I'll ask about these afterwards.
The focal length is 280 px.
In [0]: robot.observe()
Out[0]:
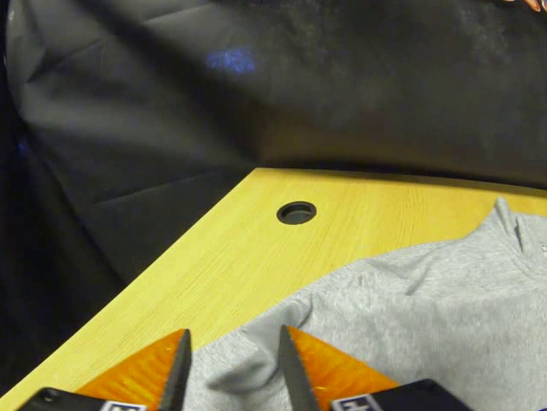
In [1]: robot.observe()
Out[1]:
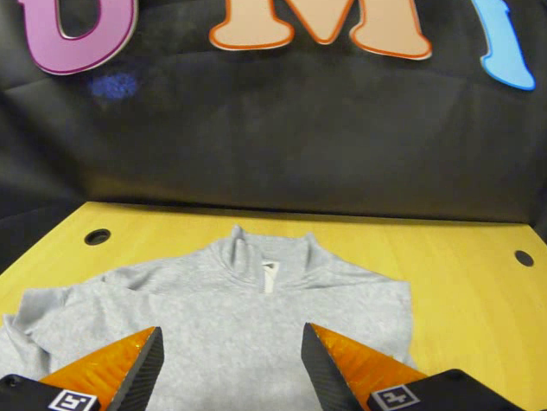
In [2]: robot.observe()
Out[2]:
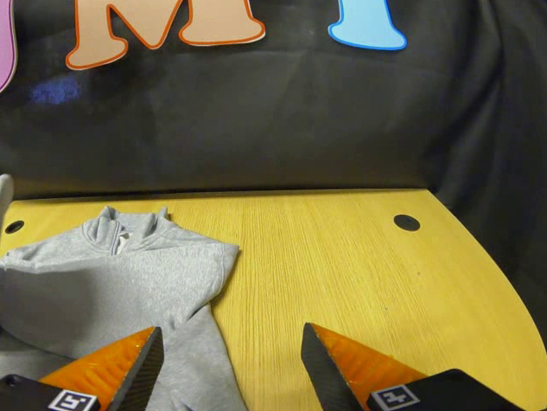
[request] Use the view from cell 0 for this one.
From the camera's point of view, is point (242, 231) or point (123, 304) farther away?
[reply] point (242, 231)
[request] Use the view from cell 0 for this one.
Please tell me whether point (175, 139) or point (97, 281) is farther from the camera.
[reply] point (97, 281)
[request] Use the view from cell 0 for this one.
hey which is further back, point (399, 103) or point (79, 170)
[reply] point (79, 170)
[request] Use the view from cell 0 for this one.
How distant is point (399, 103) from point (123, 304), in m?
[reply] approximately 0.440 meters
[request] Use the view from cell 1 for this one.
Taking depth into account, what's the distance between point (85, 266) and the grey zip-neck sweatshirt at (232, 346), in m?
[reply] approximately 0.297 meters
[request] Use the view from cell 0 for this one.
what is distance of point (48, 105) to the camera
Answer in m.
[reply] approximately 0.378 meters
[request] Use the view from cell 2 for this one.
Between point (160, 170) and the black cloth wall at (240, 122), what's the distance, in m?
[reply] approximately 0.196 meters
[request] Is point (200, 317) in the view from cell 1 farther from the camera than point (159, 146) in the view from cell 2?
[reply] no
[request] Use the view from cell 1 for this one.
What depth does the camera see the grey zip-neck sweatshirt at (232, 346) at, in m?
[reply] approximately 0.260 meters
